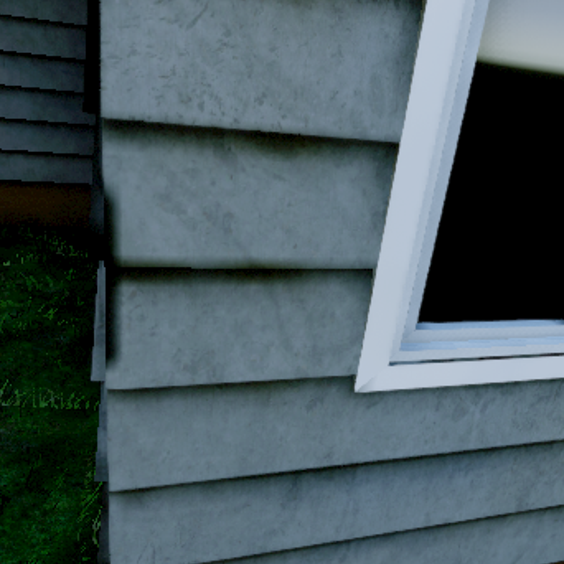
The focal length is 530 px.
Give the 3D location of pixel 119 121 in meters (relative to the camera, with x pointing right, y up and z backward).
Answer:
(-0.25, 0.25, -0.83)

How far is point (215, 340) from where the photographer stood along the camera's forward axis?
1.03 meters

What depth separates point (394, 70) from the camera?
86 centimetres

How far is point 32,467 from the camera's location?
2.34 metres

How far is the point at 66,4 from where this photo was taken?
3.93m

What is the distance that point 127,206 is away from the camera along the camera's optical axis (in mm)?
883

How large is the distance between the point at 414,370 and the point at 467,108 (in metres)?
0.57

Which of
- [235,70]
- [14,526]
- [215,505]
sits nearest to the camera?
[235,70]

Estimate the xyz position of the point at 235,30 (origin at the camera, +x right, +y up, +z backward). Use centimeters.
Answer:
(-7, 39, -79)

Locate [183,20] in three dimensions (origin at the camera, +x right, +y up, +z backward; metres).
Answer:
(-0.14, 0.39, -0.77)

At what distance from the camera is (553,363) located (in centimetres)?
125

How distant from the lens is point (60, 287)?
3.85 m

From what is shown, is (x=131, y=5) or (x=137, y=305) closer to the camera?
(x=131, y=5)

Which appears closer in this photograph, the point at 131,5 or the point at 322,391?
the point at 131,5

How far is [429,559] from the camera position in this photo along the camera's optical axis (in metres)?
1.50

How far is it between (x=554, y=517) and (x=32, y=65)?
438 centimetres

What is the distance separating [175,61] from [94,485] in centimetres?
201

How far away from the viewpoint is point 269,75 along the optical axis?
828 mm

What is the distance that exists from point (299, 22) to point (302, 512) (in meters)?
1.07

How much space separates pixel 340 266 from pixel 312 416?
0.36m

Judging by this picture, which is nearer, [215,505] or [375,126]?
[375,126]

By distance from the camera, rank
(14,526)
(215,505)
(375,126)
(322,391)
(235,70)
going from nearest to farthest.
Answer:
1. (235,70)
2. (375,126)
3. (322,391)
4. (215,505)
5. (14,526)

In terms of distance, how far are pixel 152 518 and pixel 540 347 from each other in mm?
964
